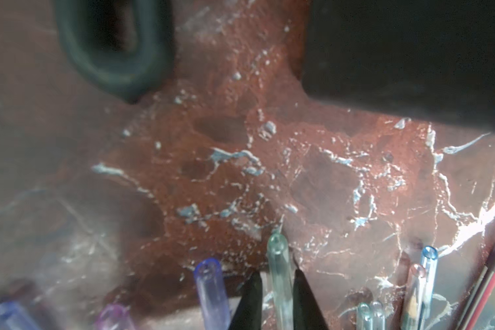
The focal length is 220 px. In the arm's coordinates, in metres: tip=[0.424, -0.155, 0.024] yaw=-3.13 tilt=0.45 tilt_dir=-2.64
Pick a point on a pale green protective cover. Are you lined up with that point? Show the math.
Pale green protective cover: pixel (279, 286)
Where the gripper would land: (275, 277)
Gap right in the image ≈ 0.002 m
Gap up in the image ≈ -0.005 m
Image right, in the arm's axes = (cos(yaw), sin(yaw)) = (cos(-3.13), sin(-3.13)) = (-1.000, -0.012)
Image up, in the arm's axes = (-sin(yaw), cos(yaw)) = (0.012, -1.000)
Move = gap right · image right + gap up · image up = 0.002 · (-1.000, -0.012) + (-0.005) · (0.012, -1.000) = (-0.002, 0.005) m
Goal = tip + move = (0.424, -0.155) + (-0.002, 0.005) = (0.422, -0.150) m
Distance to move = √((-0.002)² + 0.005²) = 0.005 m
Lined up (within 0.02 m)? 0.005 < 0.02, so yes
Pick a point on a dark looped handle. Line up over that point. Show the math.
Dark looped handle: pixel (112, 26)
Where the gripper would land: (275, 277)
Gap right in the image ≈ -0.045 m
Gap up in the image ≈ 0.089 m
Image right, in the arm's axes = (cos(yaw), sin(yaw)) = (cos(-3.13), sin(-3.13)) = (-1.000, -0.012)
Image up, in the arm's axes = (-sin(yaw), cos(yaw)) = (0.012, -1.000)
Move = gap right · image right + gap up · image up = -0.045 · (-1.000, -0.012) + 0.089 · (0.012, -1.000) = (0.046, -0.088) m
Goal = tip + move = (0.424, -0.155) + (0.046, -0.088) = (0.470, -0.243) m
Distance to move = √(0.046² + (-0.088)²) = 0.099 m
Already lined up (within 0.02 m)? 0.099 ≥ 0.02, so no
